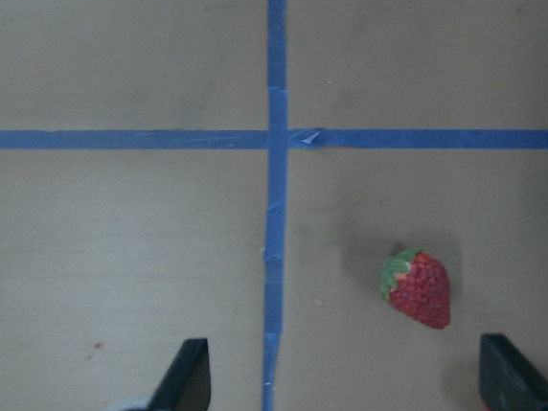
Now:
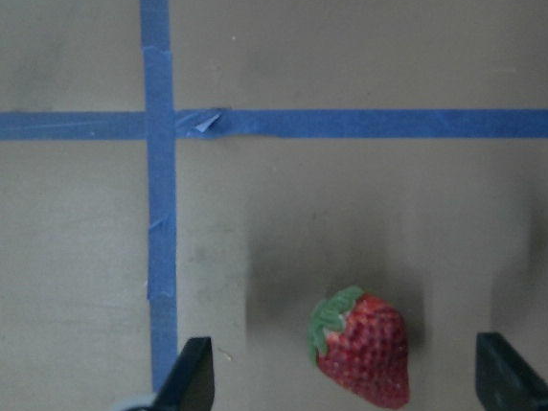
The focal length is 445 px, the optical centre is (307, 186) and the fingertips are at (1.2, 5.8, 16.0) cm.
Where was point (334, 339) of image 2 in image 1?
[402, 278]
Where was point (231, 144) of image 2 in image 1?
[326, 152]
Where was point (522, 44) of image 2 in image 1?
[521, 86]
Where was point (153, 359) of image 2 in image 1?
[265, 304]
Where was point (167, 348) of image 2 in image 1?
[275, 295]
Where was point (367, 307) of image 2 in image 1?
[422, 258]
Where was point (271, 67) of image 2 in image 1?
[354, 101]
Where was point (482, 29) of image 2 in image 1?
[495, 76]
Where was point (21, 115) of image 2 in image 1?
[182, 132]
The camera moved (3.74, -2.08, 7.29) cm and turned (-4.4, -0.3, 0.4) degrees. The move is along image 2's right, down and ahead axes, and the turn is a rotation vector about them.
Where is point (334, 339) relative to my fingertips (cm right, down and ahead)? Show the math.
Same point in image 1: (402, 278)
Lens distortion: small
With the camera's turn undone = (402, 278) rotated by (4.4, 0.3, -0.4) degrees = (404, 242)
Parallax in y = 242 − 339 = -97 px
Pixels from centre = 242 − 186 = 56 px
Depth = (focal length × move down − pixels from centre × move ahead) ÷ parallax = (445 × (-2.08) − 56 × 7.29) ÷ (-97) = (-925.6 − 408.24) ÷ (-97) = -1333.84 ÷ (-97) = 13.8 cm
Right of the camera = (x − centre x) × depth ÷ focal length = (334 − 307) × 13.8 ÷ 445 = 0.8 cm
Down from the camera = (y − centre y) × depth ÷ focal length = (339 − 186) × 13.8 ÷ 445 = 4.7 cm
From the fingertips = (right, down, depth) − fingertips = (0.8, 4.7, 13.8) − (1.2, 5.8, 16.0) = (-0.4, -1.1, -2.2) cm
Would closing now pinch that exact spot? maybe
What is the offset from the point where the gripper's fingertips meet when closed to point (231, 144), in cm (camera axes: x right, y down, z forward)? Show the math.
Same point in image 1: (326, 152)
Lens distortion: small
With the camera's turn undone = (326, 152) rotated by (4.4, 0.3, -0.4) degrees = (328, 117)
Parallax in x = 328 − 231 = 97 px
Pixels from centre = 328 − 307 = 21 px
Depth = (focal length × move right − pixels from centre × move ahead) ÷ parallax = (445 × 3.74 − 21 × 7.29) ÷ 97 = (1664.3 − 153.09) ÷ 97 = 1511.21 ÷ 97 = 15.6 cm
Right of the camera = (x − centre x) × depth ÷ focal length = (231 − 307) × 15.6 ÷ 445 = -2.7 cm
Down from the camera = (y − centre y) × depth ÷ focal length = (144 − 186) × 15.6 ÷ 445 = -1.5 cm
From the fingertips = (right, down, depth) − fingertips = (-2.7, -1.5, 15.6) − (1.2, 5.8, 16.0) = (-3.9, -7.3, -0.4) cm
Would closing now pinch that exact spot? no
